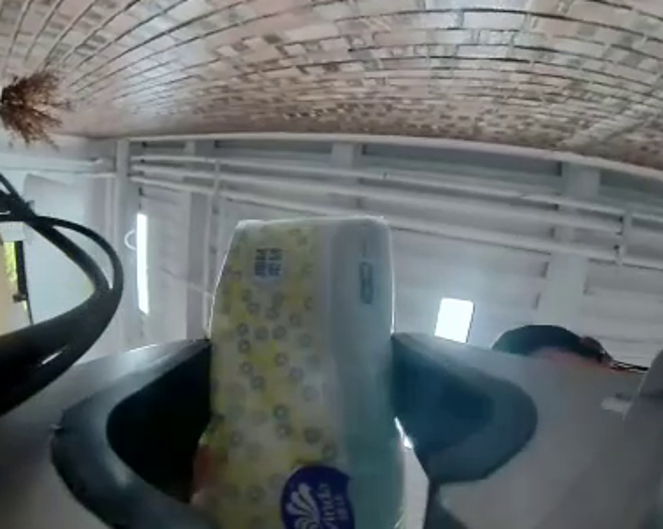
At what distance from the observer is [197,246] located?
2.606 metres

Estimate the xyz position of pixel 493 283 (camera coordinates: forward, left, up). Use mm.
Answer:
(1890, -1188, -180)

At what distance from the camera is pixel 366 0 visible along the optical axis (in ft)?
0.968

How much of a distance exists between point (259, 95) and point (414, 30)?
0.669 meters

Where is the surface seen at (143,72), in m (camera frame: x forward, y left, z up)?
(0.575, 0.607, 0.603)

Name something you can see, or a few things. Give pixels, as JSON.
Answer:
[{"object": "pack", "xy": [303, 329]}]

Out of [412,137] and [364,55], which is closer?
[364,55]

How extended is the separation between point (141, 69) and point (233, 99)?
399 mm

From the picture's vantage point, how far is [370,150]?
5.764 ft

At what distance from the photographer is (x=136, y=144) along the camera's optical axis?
2529 mm

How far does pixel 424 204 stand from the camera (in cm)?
156.6

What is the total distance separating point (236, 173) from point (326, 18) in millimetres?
1821

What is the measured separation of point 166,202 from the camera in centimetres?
284.7

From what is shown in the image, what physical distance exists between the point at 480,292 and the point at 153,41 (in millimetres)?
2297

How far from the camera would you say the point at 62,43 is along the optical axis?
307 millimetres

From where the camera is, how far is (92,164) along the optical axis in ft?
7.854

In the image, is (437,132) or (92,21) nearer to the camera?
(92,21)

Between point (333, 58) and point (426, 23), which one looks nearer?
point (426, 23)
